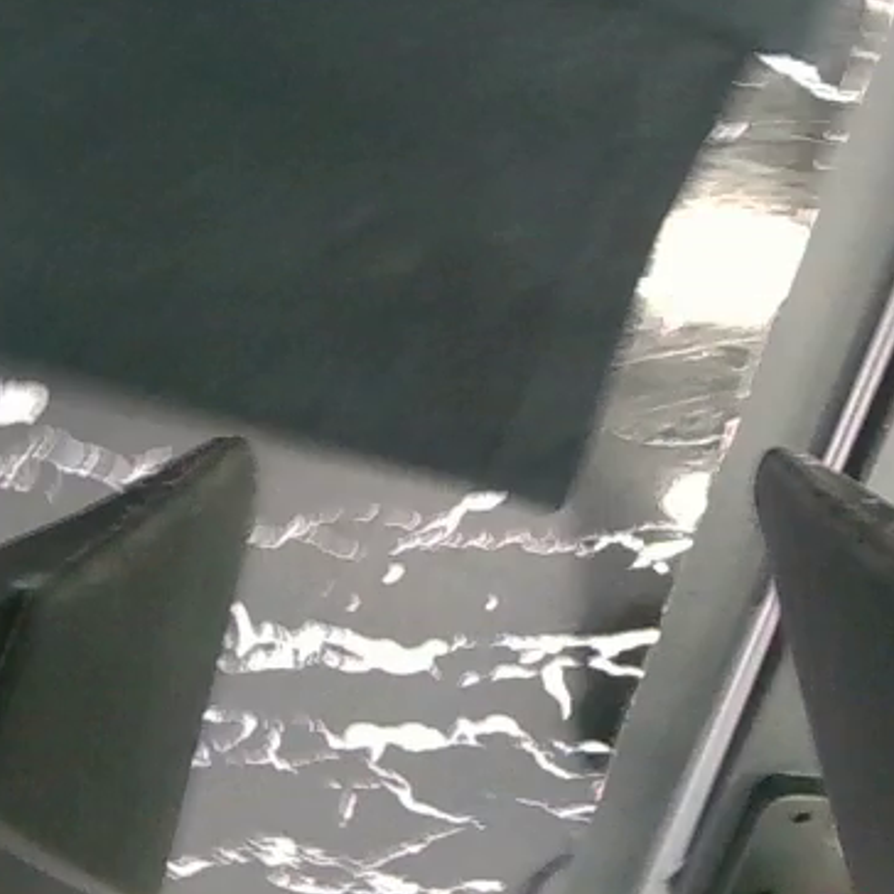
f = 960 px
<question>Would moving the gripper 8 in in its pointing direction leave it still before the black cloth near (273, 89)? Write 1 for yes and 0 for no.</question>
<answer>0</answer>
<question>Left or right: where is the black cloth near (273, 89) relative to the jaws?</question>
<answer>Left.</answer>
